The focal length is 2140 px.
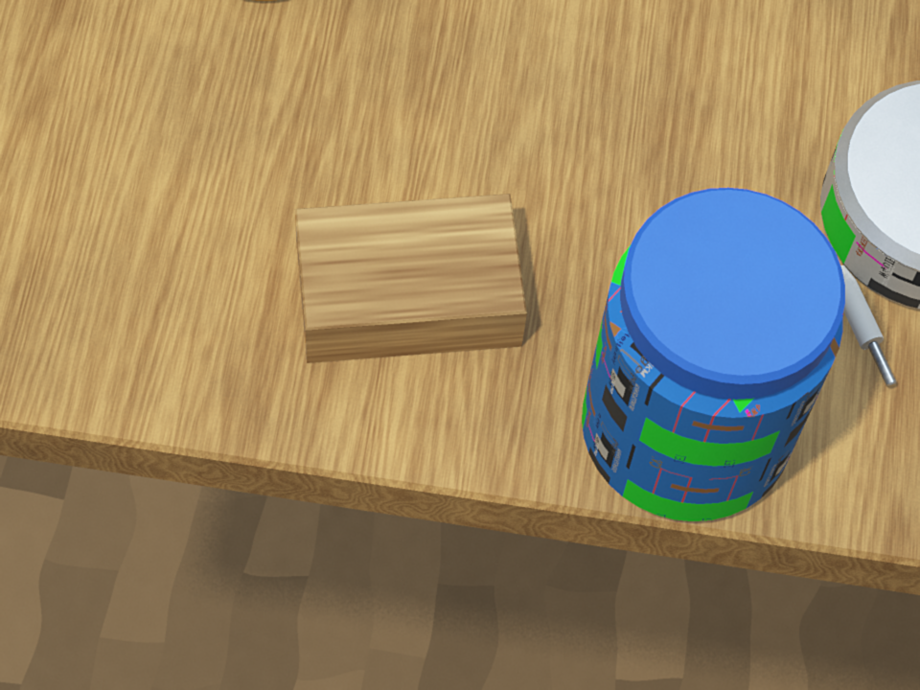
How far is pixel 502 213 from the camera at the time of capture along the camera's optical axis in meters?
0.78

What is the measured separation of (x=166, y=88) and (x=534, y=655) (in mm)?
948

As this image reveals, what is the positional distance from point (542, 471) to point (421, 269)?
84 mm

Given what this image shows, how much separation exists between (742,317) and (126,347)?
0.24 meters

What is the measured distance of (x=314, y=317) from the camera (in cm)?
75.2

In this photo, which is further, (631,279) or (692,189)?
(692,189)

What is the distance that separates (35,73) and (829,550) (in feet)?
1.15

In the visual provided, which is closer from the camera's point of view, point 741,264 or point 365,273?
point 741,264

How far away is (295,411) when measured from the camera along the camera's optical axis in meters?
0.77

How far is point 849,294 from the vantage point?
788 millimetres

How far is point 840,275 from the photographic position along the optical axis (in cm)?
67.3

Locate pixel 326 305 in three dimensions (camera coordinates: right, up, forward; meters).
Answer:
(-0.047, 0.014, 0.755)

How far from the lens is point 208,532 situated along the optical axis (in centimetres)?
172.5

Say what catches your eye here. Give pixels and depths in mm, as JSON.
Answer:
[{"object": "plug", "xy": [865, 326], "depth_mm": 782}, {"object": "jar", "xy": [711, 353], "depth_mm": 657}]

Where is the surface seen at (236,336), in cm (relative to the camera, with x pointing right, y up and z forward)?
(-8.1, 0.3, 77.8)

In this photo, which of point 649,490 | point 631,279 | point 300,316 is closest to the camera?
point 631,279

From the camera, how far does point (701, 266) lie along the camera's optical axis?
671 millimetres

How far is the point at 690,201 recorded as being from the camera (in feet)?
2.23
